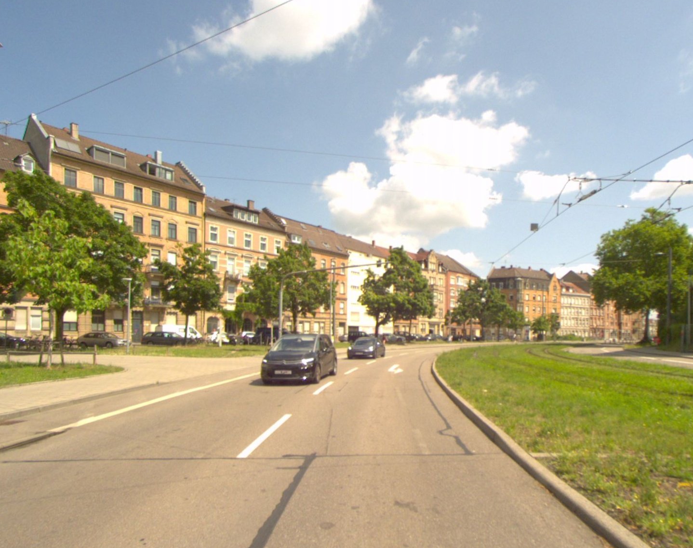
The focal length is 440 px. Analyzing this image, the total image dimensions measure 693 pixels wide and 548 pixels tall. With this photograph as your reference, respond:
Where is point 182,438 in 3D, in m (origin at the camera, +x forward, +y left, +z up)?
(7.14, 2.71, -2.74)

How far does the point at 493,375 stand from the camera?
15.3m

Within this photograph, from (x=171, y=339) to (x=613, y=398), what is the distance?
37078 millimetres

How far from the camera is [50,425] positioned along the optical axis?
8.64 metres

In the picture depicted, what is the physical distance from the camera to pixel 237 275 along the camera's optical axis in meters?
58.9

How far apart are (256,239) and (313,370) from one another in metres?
50.8

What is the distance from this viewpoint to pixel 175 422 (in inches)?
339

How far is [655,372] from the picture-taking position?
1636 cm

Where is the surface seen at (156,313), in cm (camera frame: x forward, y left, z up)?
(5132, 2151, -483)

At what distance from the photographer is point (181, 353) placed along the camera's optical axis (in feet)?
96.3

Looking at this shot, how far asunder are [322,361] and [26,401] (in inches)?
307

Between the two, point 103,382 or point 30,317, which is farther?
point 30,317

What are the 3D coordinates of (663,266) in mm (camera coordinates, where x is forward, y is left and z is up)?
(52020, -38775, 826)

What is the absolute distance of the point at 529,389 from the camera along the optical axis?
37.2 feet

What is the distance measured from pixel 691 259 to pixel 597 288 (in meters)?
12.5

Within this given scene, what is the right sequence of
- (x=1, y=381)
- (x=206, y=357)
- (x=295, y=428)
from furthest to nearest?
(x=206, y=357) → (x=1, y=381) → (x=295, y=428)

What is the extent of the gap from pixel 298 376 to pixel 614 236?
59.1 meters

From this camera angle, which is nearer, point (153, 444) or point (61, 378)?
point (153, 444)

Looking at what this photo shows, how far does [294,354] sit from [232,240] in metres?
51.6

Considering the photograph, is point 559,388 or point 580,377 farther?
point 580,377

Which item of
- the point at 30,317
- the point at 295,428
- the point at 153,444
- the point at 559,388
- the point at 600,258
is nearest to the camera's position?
the point at 153,444

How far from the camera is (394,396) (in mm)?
11350

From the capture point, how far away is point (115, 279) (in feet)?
100
